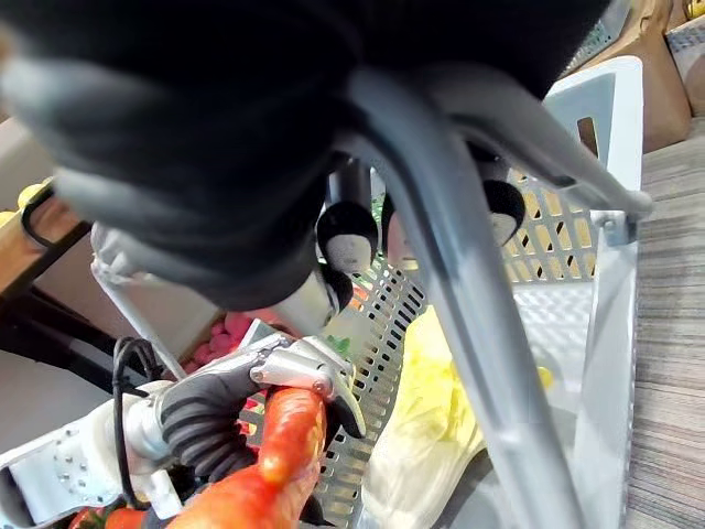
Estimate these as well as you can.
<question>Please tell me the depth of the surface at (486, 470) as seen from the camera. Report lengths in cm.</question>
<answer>The camera is 29.2 centimeters from the surface at (486, 470).</answer>
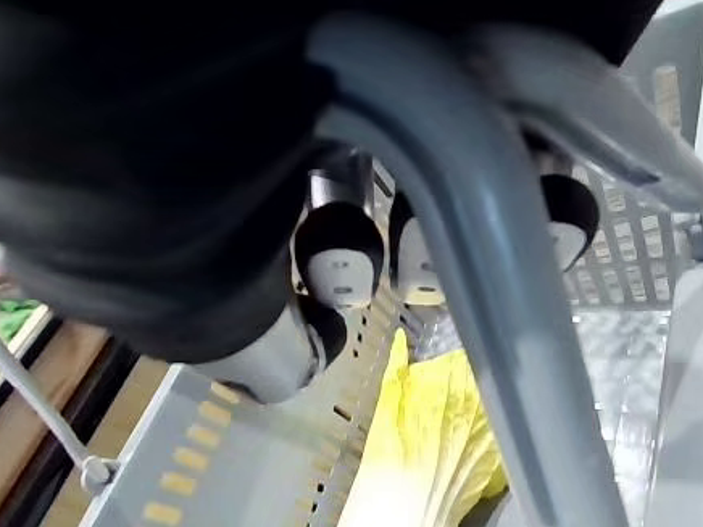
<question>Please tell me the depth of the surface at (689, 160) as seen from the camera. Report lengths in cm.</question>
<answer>The camera is 9.8 centimeters from the surface at (689, 160).</answer>
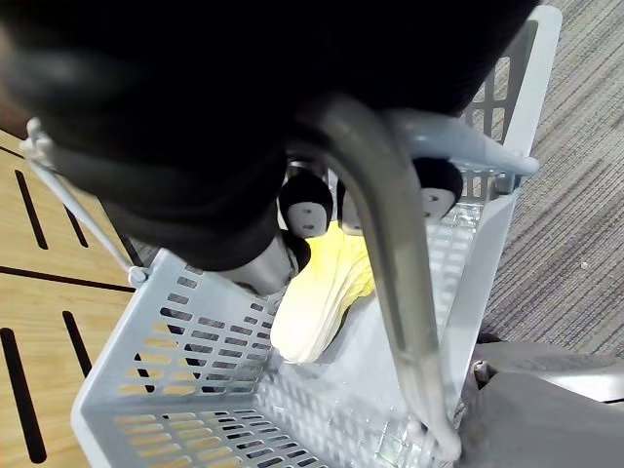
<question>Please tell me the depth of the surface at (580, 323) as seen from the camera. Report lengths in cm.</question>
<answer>The camera is 42.8 centimeters from the surface at (580, 323).</answer>
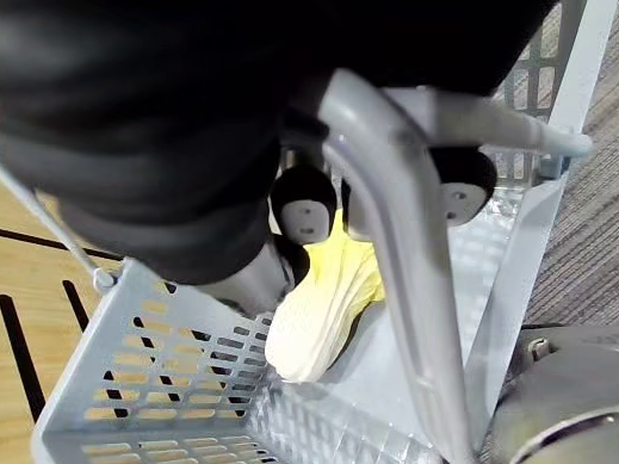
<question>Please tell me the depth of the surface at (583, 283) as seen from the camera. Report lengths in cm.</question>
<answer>The camera is 45.7 centimeters from the surface at (583, 283).</answer>
